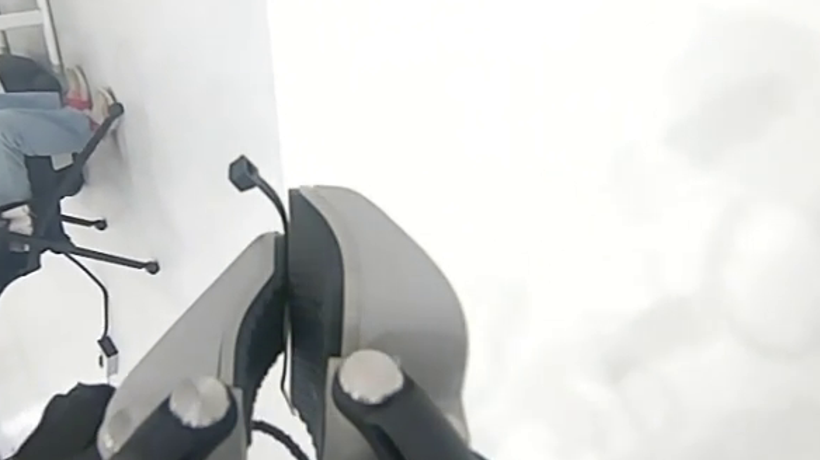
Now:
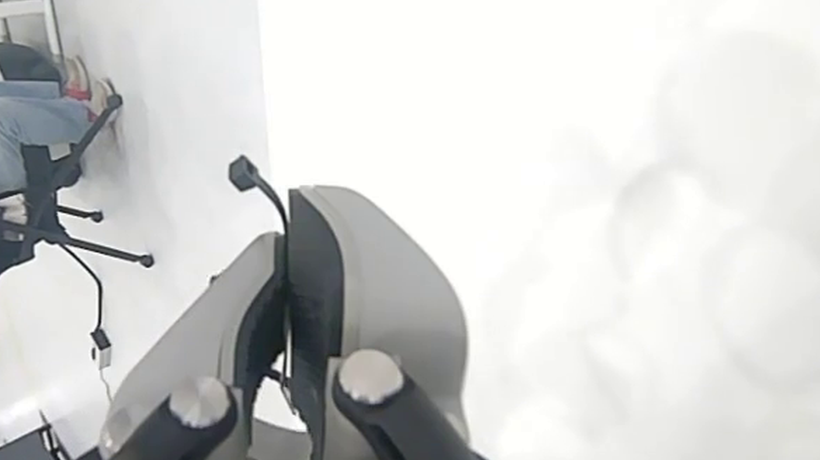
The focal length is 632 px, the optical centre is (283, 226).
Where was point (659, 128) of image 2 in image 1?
[662, 126]
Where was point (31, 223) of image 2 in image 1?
[36, 234]
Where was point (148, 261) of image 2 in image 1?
[153, 268]
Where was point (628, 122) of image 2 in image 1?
[631, 121]
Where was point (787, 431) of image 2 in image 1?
[798, 420]
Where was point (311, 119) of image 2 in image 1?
[315, 125]
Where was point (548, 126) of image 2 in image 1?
[552, 127]
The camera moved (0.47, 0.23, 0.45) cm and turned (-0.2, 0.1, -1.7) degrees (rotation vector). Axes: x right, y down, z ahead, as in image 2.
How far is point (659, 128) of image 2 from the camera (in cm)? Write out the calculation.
Same point in image 1: (662, 126)
Lens distortion: small
With the camera's turn undone = (662, 126) rotated by (0.2, -0.1, 1.7) degrees = (664, 135)
Disparity in y = 135 - 128 = 7 px, too small to triangulate
Estimated depth ~ 26.6 cm
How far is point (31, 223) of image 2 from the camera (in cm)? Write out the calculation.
Same point in image 1: (36, 234)
Lens distortion: small
With the camera's turn undone = (36, 234) rotated by (0.2, -0.1, 1.7) degrees = (35, 224)
Disparity in x = 35 - 31 = 4 px, too small to triangulate
Estimated depth ~ 217.9 cm
